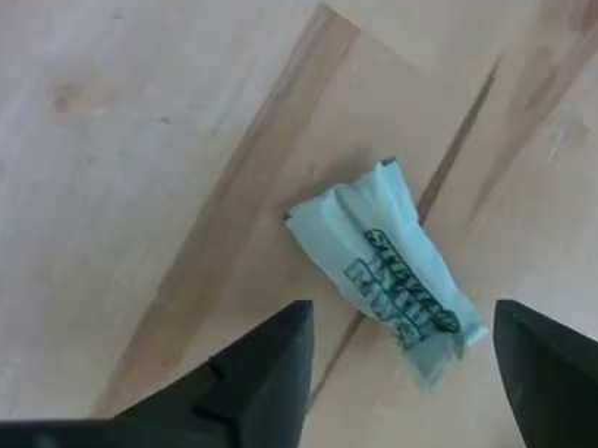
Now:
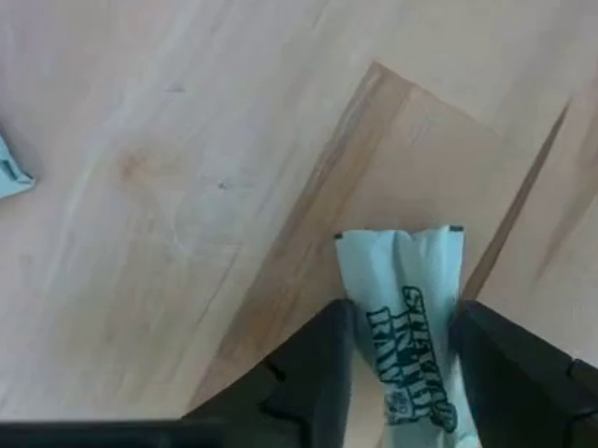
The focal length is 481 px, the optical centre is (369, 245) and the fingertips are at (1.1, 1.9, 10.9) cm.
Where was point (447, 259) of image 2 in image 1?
[394, 192]
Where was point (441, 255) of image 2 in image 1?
[386, 191]
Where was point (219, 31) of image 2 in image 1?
out of view
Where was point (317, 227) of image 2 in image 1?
[265, 165]
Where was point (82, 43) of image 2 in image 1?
out of view
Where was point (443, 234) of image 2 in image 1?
[379, 172]
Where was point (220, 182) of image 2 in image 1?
[163, 116]
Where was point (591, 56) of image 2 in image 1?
[523, 14]
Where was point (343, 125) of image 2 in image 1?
[293, 61]
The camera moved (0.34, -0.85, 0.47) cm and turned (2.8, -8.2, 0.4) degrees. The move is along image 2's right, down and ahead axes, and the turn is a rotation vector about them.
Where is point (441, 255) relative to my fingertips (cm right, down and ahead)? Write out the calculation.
Match in image 1: (386, 191)
Lens distortion: small
Without the rotation = (386, 191) rotated by (-2.8, 8.2, -0.4) degrees = (455, 214)
Parallax in y = 214 − 255 = -41 px
Pixels from centre = 214 − 245 = -31 px
Depth = (focal length × move down − pixels from centre × move ahead) / parallax = (481 × (-0.85) − (-31) × 0.47) / (-41) = (-408.85 − (-14.57)) / (-41) = -394.28 / (-41) = 9.6 cm
Right of the camera = (x − centre x) × depth / focal length = (441 − 369) × 9.6 / 481 = 1.4 cm
Down from the camera = (y − centre y) × depth / focal length = (255 − 245) × 9.6 / 481 = 0.2 cm
Offset = (right, down, depth) − fingertips = (1.4, 0.2, 9.6) − (1.1, 1.9, 10.9) = (0.3, -1.7, -1.3) cm
Is that point where the fingertips would close? no
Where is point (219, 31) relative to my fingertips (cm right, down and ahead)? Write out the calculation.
Match in image 1: out of view, so can't triangulate
Estimated depth ≈ 10.1 cm
Right of the camera = (x − centre x) × depth / focal length = (219 − 369) × 10.1 / 481 = -3.1 cm
Down from the camera = (y − centre y) × depth / focal length = (31 − 245) × 10.1 / 481 = -4.5 cm
Offset = (right, down, depth) − fingertips = (-3.1, -4.5, 10.1) − (1.1, 1.9, 10.9) = (-4.2, -6.4, -0.8) cm
Is that point where the fingertips would close? no
